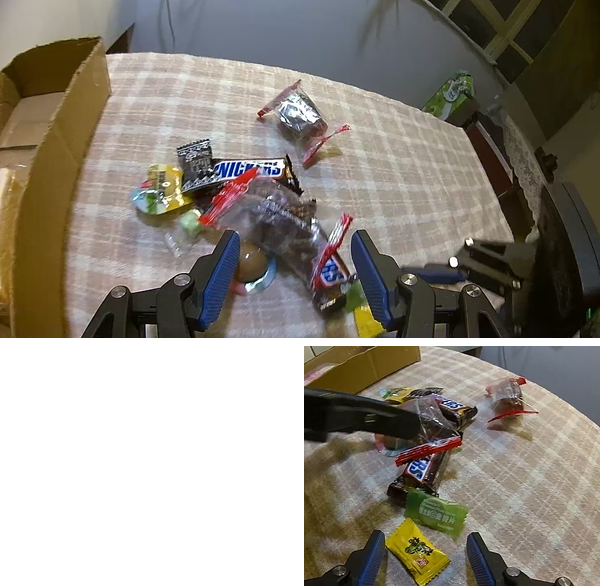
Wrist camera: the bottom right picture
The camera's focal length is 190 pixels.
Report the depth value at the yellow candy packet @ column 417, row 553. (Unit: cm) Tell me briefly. Measured from the camera, the yellow candy packet @ column 417, row 553 is 11.3 cm away.
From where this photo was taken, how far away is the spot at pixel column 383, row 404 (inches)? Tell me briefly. The spot at pixel column 383, row 404 has a depth from the camera of 3.7 in.
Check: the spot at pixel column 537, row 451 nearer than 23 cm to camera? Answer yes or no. Yes
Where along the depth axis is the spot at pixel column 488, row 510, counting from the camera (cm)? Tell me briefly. The depth of the spot at pixel column 488, row 510 is 14.4 cm.
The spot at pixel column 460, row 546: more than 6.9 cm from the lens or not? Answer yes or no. Yes
